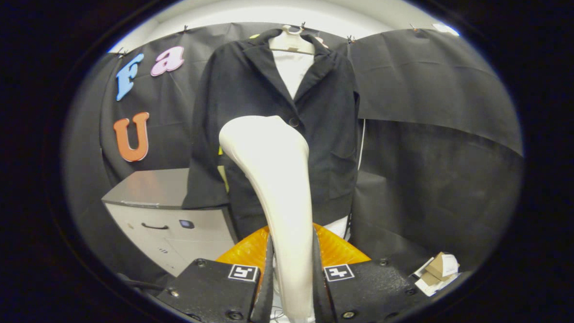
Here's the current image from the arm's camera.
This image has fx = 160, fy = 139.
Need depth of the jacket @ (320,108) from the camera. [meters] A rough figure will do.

The camera is 0.35 meters from the jacket @ (320,108).

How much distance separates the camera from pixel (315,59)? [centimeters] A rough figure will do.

33 centimeters or so.

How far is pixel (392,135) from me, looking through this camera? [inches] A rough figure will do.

Its depth is about 30 inches.

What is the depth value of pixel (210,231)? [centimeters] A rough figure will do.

That's 36 centimeters.

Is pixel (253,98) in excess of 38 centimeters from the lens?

no

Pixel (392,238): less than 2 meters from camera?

yes

